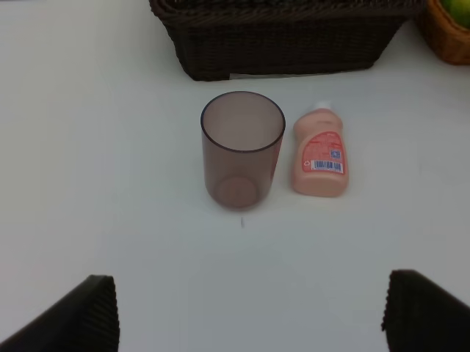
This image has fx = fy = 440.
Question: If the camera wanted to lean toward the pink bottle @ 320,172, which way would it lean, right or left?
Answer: Right

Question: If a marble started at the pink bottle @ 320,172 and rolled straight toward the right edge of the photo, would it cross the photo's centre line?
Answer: No

